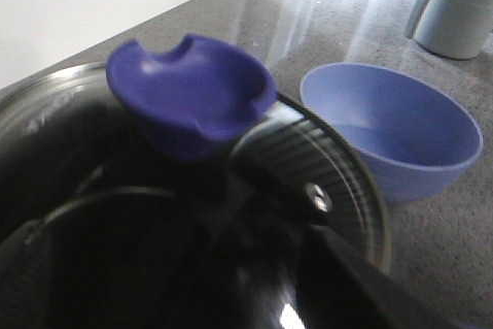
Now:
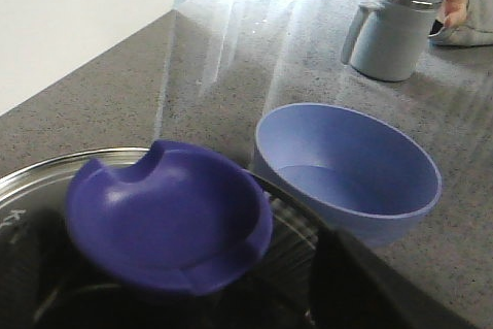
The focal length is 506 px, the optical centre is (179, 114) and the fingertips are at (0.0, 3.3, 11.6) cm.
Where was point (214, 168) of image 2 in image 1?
[234, 58]
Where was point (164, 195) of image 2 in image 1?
[189, 75]
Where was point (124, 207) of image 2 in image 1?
[154, 78]
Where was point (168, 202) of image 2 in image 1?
[191, 80]
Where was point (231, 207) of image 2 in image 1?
[243, 88]
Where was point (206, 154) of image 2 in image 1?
[229, 49]
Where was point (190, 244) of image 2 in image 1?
[204, 110]
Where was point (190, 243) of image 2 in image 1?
[204, 109]
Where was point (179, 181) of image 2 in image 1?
[203, 67]
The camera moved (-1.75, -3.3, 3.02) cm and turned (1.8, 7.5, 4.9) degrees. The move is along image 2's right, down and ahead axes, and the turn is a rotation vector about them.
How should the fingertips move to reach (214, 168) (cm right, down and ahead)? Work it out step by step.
In image 1: (234, 58)
Lens distortion: small
With the camera's turn undone = (234, 58) rotated by (-1.8, -7.5, -4.9) degrees = (163, 73)
Shift in y = 73 - 168 = -95 px
Pixels from centre = 73 - 114 = -41 px
Depth = (focal length · move down - pixels from centre · move ahead) / shift = (506 · (-3.3) - (-41) · 3.02) / (-95) = (-1669.8 - (-123.82)) / (-95) = -1545.98 / (-95) = 16.3 cm
Right of the camera = (x - centre x) · depth / focal length = (214 - 179) · 16.3 / 506 = 1.1 cm
Down from the camera = (y - centre y) · depth / focal length = (168 - 114) · 16.3 / 506 = 1.7 cm
Offset = (right, down, depth) - fingertips = (1.1, 1.7, 16.3) - (0.0, 3.3, 11.6) = (1.1, -1.6, 4.7) cm
Would closing now pinch that exact spot? no
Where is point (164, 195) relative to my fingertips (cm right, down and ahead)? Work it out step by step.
In image 1: (189, 75)
Lens distortion: small
With the camera's turn undone = (189, 75) rotated by (-1.8, -7.5, -4.9) degrees = (120, 93)
Shift in y = 93 - 195 = -102 px
Pixels from centre = 93 - 114 = -21 px
Depth = (focal length · move down - pixels from centre · move ahead) / shift = (506 · (-3.3) - (-21) · 3.02) / (-102) = (-1669.8 - (-63.42)) / (-102) = -1606.38 / (-102) = 15.7 cm
Right of the camera = (x - centre x) · depth / focal length = (164 - 179) · 15.7 / 506 = -0.5 cm
Down from the camera = (y - centre y) · depth / focal length = (195 - 114) · 15.7 / 506 = 2.5 cm
Offset = (right, down, depth) - fingertips = (-0.5, 2.5, 15.7) - (0.0, 3.3, 11.6) = (-0.5, -0.8, 4.1) cm
Would closing now pinch that exact spot? no
